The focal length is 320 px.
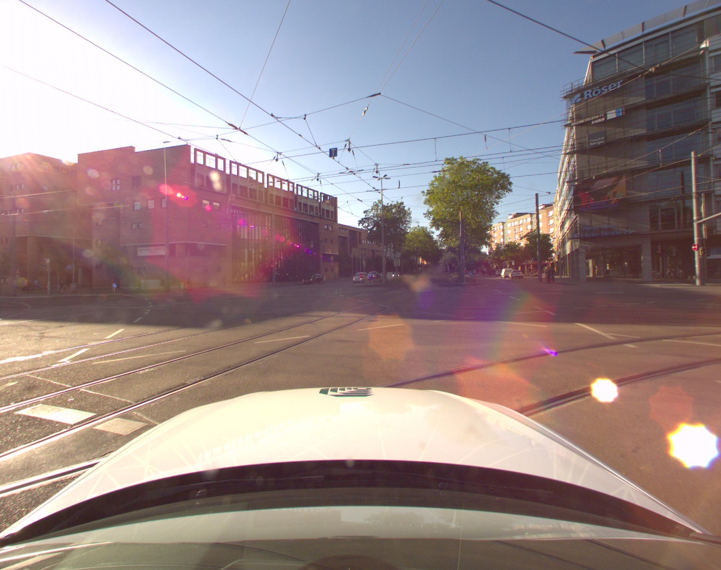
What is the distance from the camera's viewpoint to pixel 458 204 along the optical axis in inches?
1700

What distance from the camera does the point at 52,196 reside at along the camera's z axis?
1888 inches

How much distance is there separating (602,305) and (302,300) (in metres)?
14.7

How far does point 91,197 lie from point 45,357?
54913 millimetres

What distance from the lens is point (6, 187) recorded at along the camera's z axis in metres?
46.7

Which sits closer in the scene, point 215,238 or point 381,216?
point 215,238

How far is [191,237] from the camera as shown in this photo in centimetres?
4363

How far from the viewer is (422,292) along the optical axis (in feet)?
82.0

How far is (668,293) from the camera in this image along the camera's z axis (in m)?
18.6

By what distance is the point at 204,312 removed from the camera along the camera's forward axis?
1424 cm

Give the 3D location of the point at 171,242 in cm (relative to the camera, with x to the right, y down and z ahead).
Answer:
(-2691, -601, 4347)

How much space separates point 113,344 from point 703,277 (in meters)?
41.6

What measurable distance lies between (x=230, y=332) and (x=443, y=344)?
595 cm

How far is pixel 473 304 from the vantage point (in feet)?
50.8

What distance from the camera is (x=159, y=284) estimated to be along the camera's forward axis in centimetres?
4387

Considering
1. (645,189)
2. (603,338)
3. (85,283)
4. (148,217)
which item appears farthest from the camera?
(85,283)

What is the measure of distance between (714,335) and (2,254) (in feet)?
252

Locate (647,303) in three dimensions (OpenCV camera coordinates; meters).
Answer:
(11.91, 0.71, 14.23)

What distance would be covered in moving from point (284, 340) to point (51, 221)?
209ft

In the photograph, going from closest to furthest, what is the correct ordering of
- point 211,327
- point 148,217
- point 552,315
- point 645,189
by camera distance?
point 211,327
point 552,315
point 645,189
point 148,217

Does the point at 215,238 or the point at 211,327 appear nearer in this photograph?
the point at 211,327

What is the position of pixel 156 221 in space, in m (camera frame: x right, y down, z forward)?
(-29.66, -9.12, 43.92)

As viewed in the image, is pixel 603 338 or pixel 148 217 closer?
pixel 603 338
